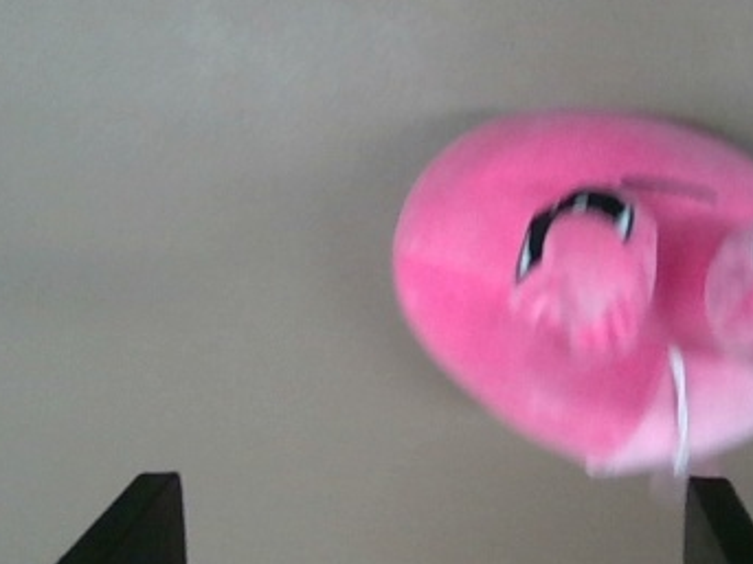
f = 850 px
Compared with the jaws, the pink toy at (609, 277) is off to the right.
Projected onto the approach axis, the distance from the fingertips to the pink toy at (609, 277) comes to 0.100 m.
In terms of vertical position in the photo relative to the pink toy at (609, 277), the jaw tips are further down.
